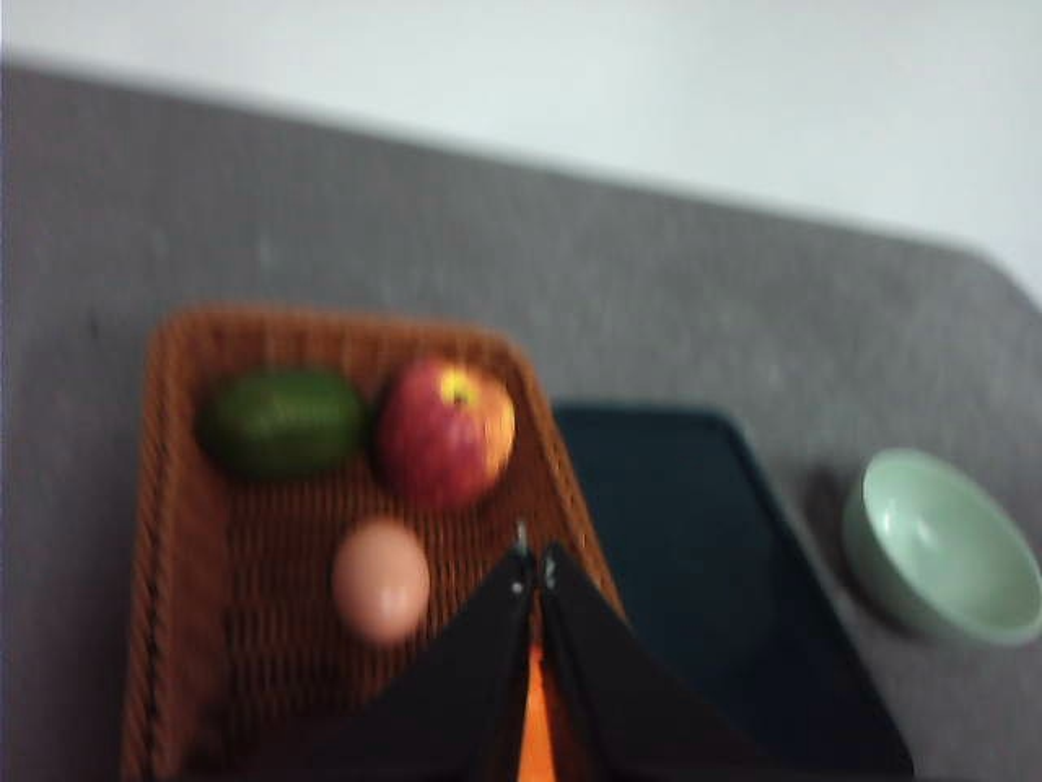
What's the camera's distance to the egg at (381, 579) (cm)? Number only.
32
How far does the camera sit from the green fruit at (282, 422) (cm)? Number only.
34
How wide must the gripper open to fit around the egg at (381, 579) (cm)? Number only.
4
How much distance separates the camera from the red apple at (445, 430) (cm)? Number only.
36
